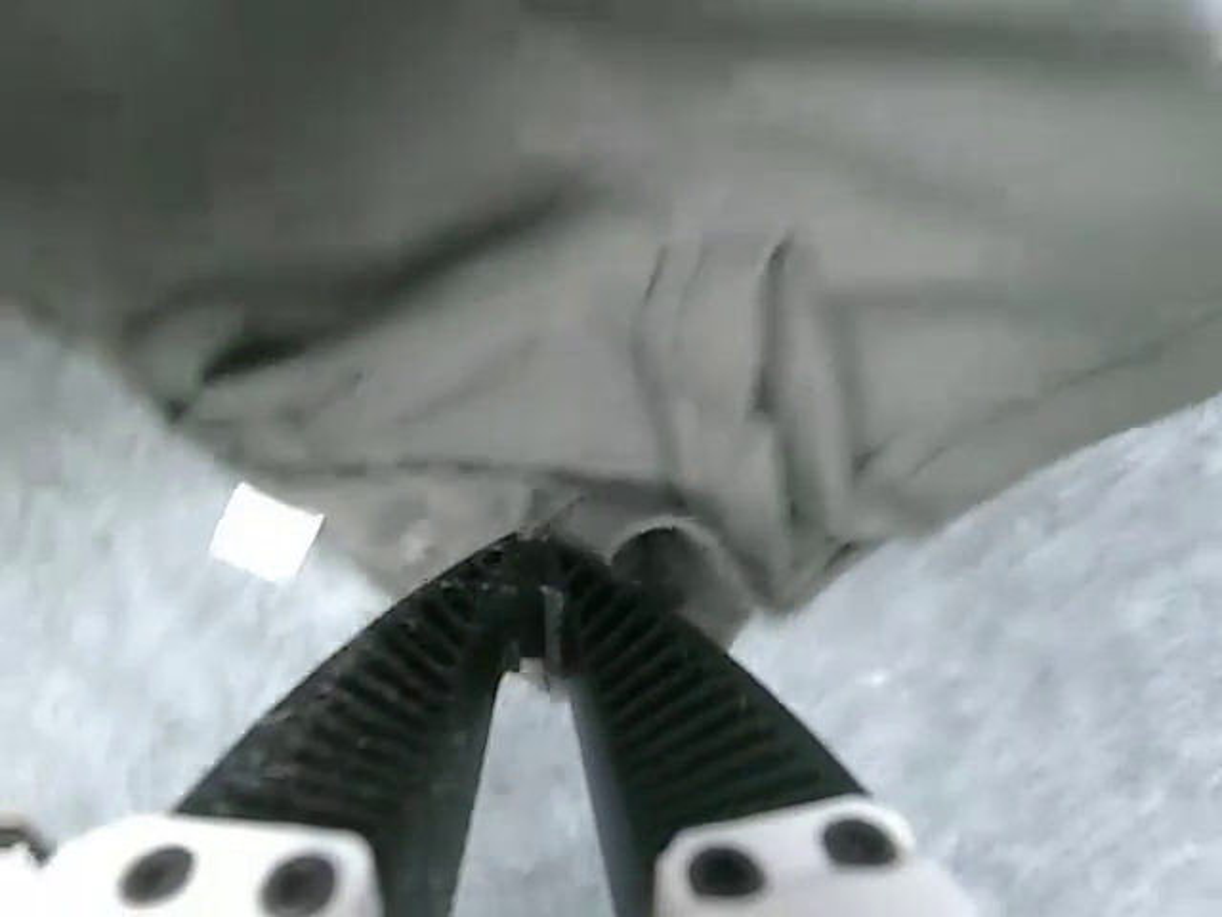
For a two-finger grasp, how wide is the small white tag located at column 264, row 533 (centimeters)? 1.8
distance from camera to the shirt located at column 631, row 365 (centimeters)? 15.6
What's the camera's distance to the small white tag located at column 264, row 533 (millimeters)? 178
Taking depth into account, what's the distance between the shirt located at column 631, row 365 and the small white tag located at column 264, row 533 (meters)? 0.084
